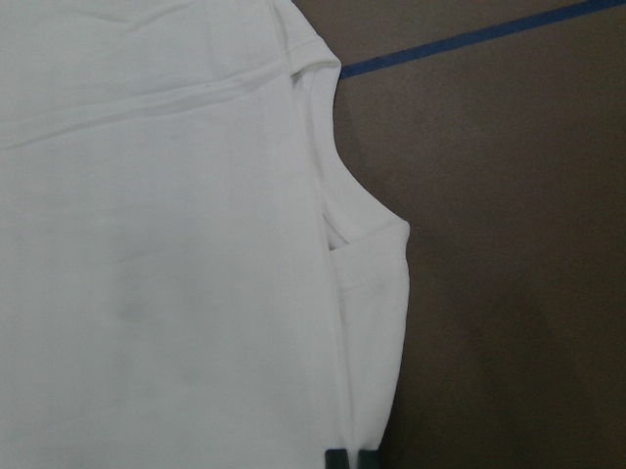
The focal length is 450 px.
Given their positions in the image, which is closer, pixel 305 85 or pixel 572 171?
pixel 572 171

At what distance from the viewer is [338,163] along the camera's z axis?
0.27 meters

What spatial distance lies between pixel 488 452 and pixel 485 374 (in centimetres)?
3.5

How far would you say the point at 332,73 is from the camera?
302 millimetres

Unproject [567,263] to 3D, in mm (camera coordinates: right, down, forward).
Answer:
(134, 16, 239)

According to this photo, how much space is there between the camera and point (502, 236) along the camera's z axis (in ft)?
0.81

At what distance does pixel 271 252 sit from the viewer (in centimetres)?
25.4

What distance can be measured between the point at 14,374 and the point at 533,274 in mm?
292

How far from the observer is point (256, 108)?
0.29 m

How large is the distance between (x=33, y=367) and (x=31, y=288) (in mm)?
48

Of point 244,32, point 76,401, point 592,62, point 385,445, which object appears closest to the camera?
point 385,445

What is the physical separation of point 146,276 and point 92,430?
85mm

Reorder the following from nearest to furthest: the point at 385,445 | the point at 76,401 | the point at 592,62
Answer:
the point at 385,445, the point at 76,401, the point at 592,62

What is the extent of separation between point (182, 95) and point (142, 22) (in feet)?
0.28

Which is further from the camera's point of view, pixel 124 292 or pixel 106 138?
pixel 106 138

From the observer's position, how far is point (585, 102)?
0.893ft

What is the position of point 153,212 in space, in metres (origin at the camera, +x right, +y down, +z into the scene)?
(-0.098, -0.013, 0.275)

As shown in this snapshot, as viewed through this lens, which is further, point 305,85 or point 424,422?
point 305,85

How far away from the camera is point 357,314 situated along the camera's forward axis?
22.5cm

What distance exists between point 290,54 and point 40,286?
0.22m

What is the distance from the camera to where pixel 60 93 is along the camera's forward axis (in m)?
0.33

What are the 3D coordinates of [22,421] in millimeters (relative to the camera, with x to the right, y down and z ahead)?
(-159, 103, 244)

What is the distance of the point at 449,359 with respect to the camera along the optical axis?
0.752 ft
